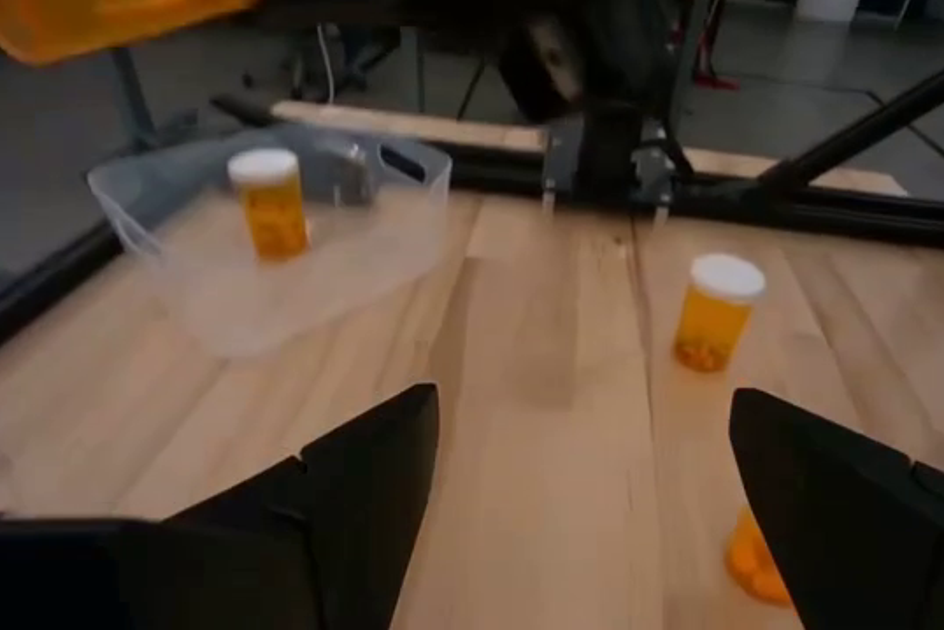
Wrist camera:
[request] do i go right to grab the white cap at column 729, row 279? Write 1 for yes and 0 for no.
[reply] 1
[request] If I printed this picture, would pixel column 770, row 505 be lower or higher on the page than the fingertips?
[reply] Pixel column 770, row 505 is lower in the picture.
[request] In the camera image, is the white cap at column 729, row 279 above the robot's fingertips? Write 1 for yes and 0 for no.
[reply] 1.
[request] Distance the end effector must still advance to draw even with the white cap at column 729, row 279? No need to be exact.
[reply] 9in from the fingertips.
